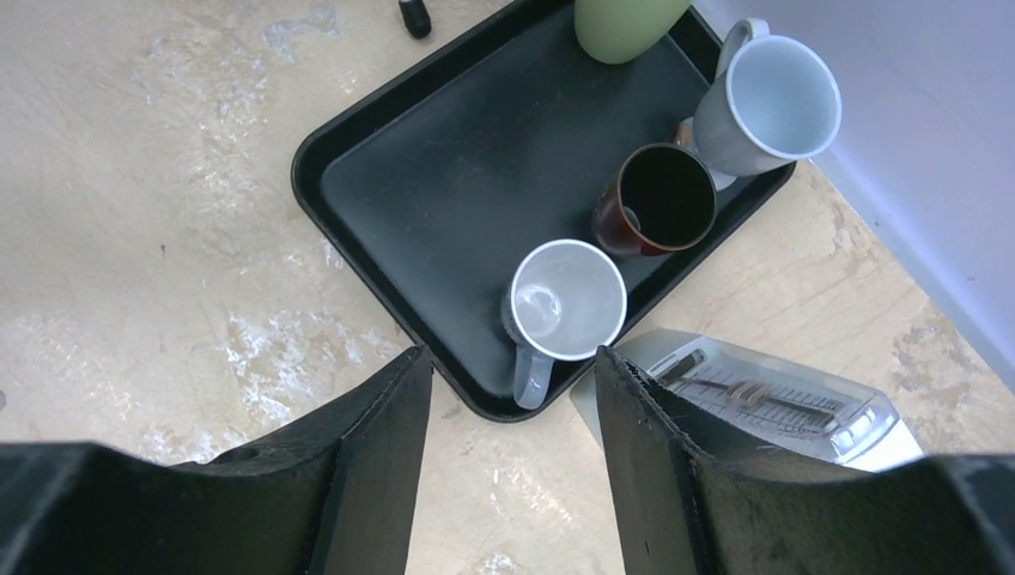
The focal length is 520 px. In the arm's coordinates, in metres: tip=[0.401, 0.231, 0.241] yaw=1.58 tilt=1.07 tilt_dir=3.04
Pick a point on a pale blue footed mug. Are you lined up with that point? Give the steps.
Pale blue footed mug: at (778, 102)
Where the gripper would land if it went straight down: (445, 407)
Error right in the picture ≈ 0.220 m
Error up in the picture ≈ 0.212 m
Picture right, in the arm's axes = (cos(yaw), sin(yaw)) = (cos(1.58), sin(1.58)) = (-0.009, 1.000)
Picture up, in the arm's axes = (-sin(yaw), cos(yaw)) = (-1.000, -0.009)
Move = error right × picture right + error up × picture up = 0.220 × (-0.009, 1.000) + 0.212 × (-1.000, -0.009) = (-0.214, 0.218) m
Target = tip + move = (0.401, 0.231) + (-0.214, 0.218) = (0.187, 0.449) m
Length of the move = √((-0.214)² + 0.218²) = 0.305 m
Lined up (within 0.02 m)? 0.305 ≥ 0.02, so no
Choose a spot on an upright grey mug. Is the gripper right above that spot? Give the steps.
Upright grey mug: at (565, 300)
Where the gripper would land if it went straight down: (445, 407)
Error right in the picture ≈ 0.079 m
Error up in the picture ≈ 0.074 m
Picture right, in the arm's axes = (cos(yaw), sin(yaw)) = (cos(1.58), sin(1.58)) = (-0.009, 1.000)
Picture up, in the arm's axes = (-sin(yaw), cos(yaw)) = (-1.000, -0.009)
Move = error right × picture right + error up × picture up = 0.079 × (-0.009, 1.000) + 0.074 × (-1.000, -0.009) = (-0.075, 0.078) m
Target = tip + move = (0.401, 0.231) + (-0.075, 0.078) = (0.326, 0.309) m
Length of the move = √((-0.075)² + 0.078²) = 0.108 m
Lined up (within 0.02 m)? 0.108 ≥ 0.02, so no
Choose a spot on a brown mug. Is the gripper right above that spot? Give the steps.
Brown mug: at (664, 198)
Where the gripper would land if it went straight down: (445, 407)
Error right in the picture ≈ 0.138 m
Error up in the picture ≈ 0.140 m
Picture right, in the arm's axes = (cos(yaw), sin(yaw)) = (cos(1.58), sin(1.58)) = (-0.009, 1.000)
Picture up, in the arm's axes = (-sin(yaw), cos(yaw)) = (-1.000, -0.009)
Move = error right × picture right + error up × picture up = 0.138 × (-0.009, 1.000) + 0.140 × (-1.000, -0.009) = (-0.141, 0.137) m
Target = tip + move = (0.401, 0.231) + (-0.141, 0.137) = (0.260, 0.368) m
Length of the move = √((-0.141)² + 0.137²) = 0.197 m
Lined up (within 0.02 m)? 0.197 ≥ 0.02, so no
